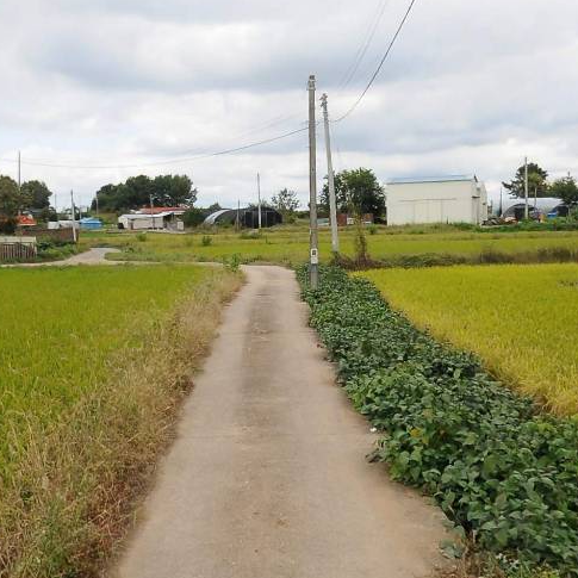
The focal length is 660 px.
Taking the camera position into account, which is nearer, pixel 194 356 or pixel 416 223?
pixel 194 356

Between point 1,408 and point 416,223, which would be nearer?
point 1,408

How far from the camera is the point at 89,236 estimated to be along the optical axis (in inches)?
2168

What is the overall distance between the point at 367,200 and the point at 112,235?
28449 mm

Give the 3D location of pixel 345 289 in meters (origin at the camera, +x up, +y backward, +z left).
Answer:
(0.07, -19.50, -1.55)

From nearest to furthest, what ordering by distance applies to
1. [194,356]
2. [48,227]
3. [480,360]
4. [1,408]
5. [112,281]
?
[1,408] → [480,360] → [194,356] → [112,281] → [48,227]

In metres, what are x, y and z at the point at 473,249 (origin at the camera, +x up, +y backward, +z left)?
(2.06, -33.23, -8.94)

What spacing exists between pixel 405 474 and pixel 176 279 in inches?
679

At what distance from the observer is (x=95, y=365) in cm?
851

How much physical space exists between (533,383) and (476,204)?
223 ft

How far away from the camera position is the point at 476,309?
532 inches

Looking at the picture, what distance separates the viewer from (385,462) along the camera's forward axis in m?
6.41

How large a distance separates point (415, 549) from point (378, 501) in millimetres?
851

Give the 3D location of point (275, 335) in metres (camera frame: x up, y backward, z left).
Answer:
(-0.93, -13.99, 0.33)

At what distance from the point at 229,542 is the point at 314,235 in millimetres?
17101

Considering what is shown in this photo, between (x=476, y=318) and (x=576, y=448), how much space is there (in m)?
7.03

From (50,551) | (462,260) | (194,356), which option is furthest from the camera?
(462,260)

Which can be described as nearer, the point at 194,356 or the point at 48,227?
the point at 194,356

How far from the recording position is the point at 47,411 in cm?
618

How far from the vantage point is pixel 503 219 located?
7891 centimetres

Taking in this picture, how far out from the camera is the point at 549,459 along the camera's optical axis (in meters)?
5.21

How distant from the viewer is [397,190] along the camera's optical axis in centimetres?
6981

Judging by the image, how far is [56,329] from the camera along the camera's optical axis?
1133 centimetres
